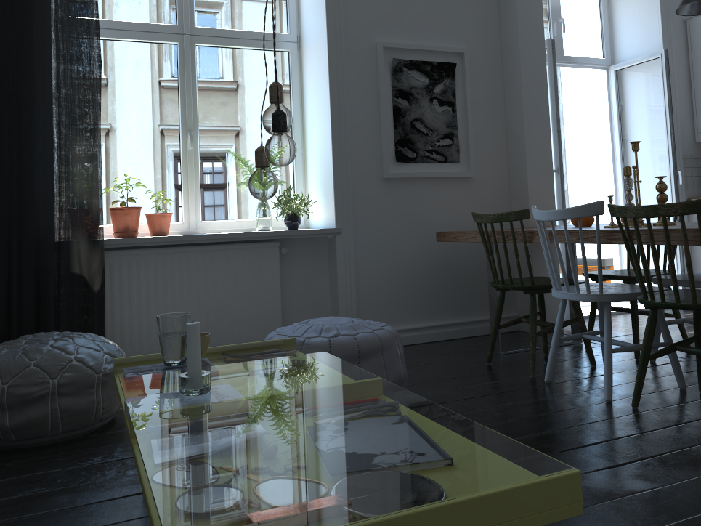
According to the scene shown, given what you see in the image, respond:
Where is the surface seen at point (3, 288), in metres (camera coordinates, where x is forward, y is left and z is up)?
(3.16, 1.70, -0.12)

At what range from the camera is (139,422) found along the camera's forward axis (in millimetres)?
8696

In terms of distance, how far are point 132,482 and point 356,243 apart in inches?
86.5

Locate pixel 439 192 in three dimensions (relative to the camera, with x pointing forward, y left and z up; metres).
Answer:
(4.26, -0.59, 0.47)

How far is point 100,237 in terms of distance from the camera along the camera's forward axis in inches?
130

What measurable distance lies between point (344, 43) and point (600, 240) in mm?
2072

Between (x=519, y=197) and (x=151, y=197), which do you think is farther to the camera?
(x=519, y=197)

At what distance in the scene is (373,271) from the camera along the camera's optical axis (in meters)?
4.09

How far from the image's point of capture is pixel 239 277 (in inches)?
148

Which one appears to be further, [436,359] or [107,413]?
[436,359]

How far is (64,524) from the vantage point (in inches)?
73.1

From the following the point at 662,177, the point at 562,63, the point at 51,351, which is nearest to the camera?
the point at 51,351

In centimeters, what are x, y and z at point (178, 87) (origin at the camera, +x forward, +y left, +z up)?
(403, 111, 113)

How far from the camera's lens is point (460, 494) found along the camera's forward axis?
8651 millimetres

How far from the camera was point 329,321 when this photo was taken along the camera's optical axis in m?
2.76

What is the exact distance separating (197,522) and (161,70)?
737 cm

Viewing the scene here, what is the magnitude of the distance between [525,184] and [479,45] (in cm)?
103

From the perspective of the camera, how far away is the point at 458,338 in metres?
4.33

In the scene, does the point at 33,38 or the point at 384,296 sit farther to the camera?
the point at 384,296

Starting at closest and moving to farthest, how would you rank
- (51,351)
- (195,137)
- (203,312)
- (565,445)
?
(565,445)
(51,351)
(203,312)
(195,137)

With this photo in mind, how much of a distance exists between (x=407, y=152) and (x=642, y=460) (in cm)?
249

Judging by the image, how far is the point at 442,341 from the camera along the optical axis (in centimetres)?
425

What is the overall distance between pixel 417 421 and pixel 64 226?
5.68m
